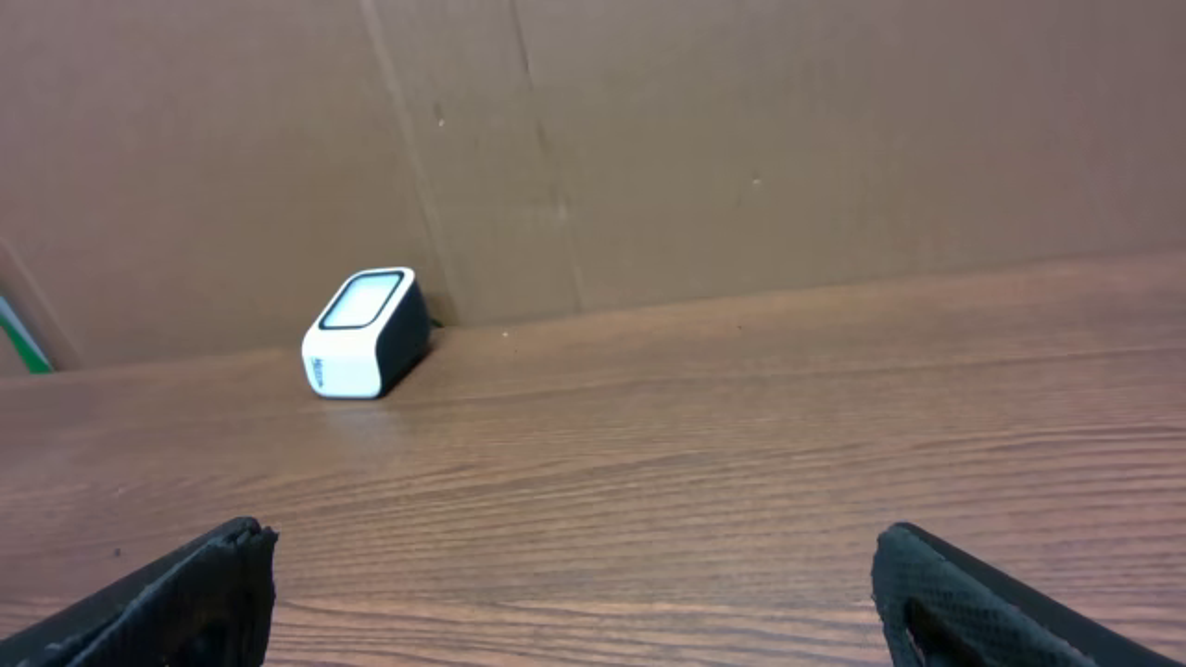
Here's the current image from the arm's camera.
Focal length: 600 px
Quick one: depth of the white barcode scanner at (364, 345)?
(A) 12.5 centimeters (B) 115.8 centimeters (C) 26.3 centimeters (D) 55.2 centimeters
D
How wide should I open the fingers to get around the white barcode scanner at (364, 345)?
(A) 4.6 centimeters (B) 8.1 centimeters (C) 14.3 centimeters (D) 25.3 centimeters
C
